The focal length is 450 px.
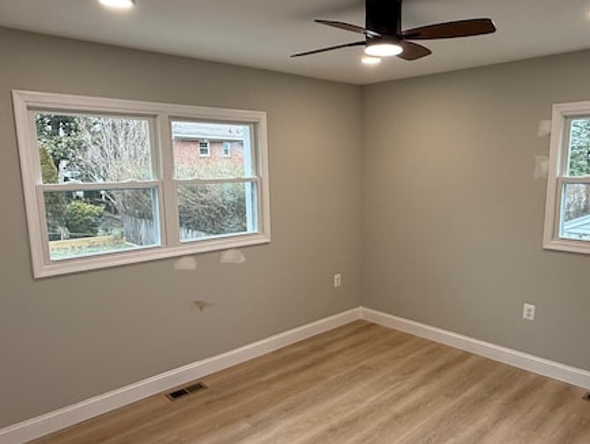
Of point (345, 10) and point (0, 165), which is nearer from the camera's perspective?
point (345, 10)

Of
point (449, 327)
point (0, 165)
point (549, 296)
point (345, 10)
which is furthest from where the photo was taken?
point (449, 327)

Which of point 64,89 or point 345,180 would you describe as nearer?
point 64,89

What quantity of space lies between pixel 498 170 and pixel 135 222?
2.78m

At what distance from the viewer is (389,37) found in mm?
2083

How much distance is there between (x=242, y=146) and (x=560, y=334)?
9.57ft

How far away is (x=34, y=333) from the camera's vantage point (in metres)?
2.89

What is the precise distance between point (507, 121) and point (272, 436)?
284 centimetres

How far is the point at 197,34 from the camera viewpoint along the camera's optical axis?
279 centimetres

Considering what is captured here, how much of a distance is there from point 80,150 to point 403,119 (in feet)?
8.70

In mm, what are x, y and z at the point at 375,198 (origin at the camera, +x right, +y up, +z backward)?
(822, 236, -4519)

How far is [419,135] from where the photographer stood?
13.3ft

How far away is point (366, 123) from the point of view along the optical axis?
4.52 meters

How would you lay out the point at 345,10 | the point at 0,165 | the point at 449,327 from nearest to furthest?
the point at 345,10 → the point at 0,165 → the point at 449,327

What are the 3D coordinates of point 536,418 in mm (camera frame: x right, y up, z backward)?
(1575, -1283, -2777)

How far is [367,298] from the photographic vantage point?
187 inches

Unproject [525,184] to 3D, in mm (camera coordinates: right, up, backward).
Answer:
(1783, 289, -3365)

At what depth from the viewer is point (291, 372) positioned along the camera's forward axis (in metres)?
3.63

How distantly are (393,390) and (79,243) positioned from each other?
238cm

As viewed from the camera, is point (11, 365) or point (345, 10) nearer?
point (345, 10)

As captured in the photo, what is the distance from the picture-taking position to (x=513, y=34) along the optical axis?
8.68 ft

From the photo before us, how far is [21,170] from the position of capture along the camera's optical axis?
2772mm

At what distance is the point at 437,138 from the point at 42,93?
2.91 m
